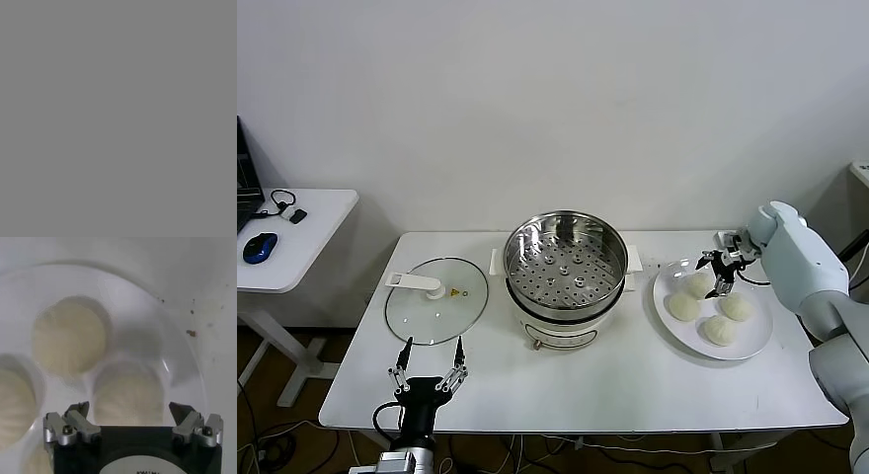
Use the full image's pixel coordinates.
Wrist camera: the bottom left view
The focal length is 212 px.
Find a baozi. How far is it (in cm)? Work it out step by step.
Pixel: (127, 398)
Edges: (95, 399), (162, 399)
Size in pixels = 162 − 95 = 67 px
Real size ≈ 8.3 cm
Distance from the camera = focal length × real size ÷ size in pixels = 212 × 8.3 ÷ 67 = 26.3 cm
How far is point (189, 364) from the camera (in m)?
0.261
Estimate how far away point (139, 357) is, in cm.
25.9
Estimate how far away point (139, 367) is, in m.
0.258
